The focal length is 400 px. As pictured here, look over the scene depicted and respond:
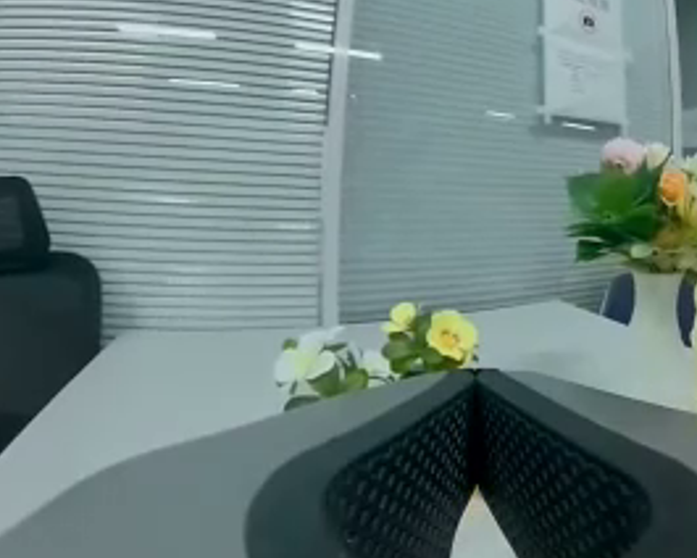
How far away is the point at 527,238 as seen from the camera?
3.130 ft

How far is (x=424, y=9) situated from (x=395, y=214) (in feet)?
1.661

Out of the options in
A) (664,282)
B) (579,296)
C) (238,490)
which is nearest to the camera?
(238,490)

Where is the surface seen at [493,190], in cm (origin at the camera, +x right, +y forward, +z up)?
(35.0, 91.3, 21.0)

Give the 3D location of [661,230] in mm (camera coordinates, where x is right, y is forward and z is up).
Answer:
(305, 312, 33)

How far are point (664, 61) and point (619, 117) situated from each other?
0.344 meters

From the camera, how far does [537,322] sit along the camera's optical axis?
2.703 ft

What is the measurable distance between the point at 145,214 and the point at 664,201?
87.9 centimetres

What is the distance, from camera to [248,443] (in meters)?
0.085

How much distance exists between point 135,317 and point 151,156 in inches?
12.62

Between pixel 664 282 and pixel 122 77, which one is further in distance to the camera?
pixel 122 77

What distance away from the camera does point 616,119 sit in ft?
3.002

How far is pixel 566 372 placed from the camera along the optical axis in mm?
587

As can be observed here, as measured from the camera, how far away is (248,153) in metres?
0.815

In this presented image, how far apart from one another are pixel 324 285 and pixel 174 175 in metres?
0.380

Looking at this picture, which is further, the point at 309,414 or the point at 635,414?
the point at 309,414

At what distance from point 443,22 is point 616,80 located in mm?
586

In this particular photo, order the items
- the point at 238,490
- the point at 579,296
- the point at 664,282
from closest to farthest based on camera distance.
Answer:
1. the point at 238,490
2. the point at 664,282
3. the point at 579,296

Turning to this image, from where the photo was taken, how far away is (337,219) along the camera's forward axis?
0.860 meters

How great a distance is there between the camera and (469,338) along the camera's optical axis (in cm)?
43.6

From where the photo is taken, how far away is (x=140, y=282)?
831 millimetres

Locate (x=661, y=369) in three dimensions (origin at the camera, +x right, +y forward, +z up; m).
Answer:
(0.342, 0.371, -0.126)

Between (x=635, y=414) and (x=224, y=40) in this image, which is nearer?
(x=635, y=414)
